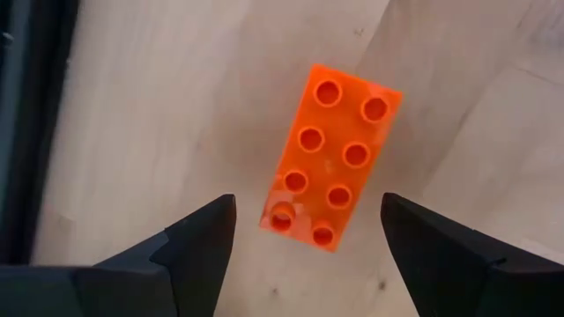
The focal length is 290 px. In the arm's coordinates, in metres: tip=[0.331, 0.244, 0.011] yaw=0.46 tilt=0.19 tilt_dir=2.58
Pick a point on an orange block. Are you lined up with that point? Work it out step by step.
Orange block: pixel (333, 158)
Going straight down, the gripper lands at: (310, 211)
Gap right in the picture: about 0.008 m
Gap up in the picture: about 0.022 m
Picture right, in the arm's axes = (cos(yaw), sin(yaw)) = (cos(0.46), sin(0.46)) = (0.896, 0.444)
Picture up, in the arm's axes = (-sin(yaw), cos(yaw)) = (-0.444, 0.896)
Move = gap right * picture right + gap up * picture up = 0.008 * (0.896, 0.444) + 0.022 * (-0.444, 0.896) = (-0.003, 0.023) m
Target = tip + move = (0.331, 0.244) + (-0.003, 0.023) = (0.328, 0.267) m
Distance to move = sqrt((-0.003)^2 + 0.023^2) = 0.023 m
Lined up (within 0.02 m)? 0.023 >= 0.02, so no
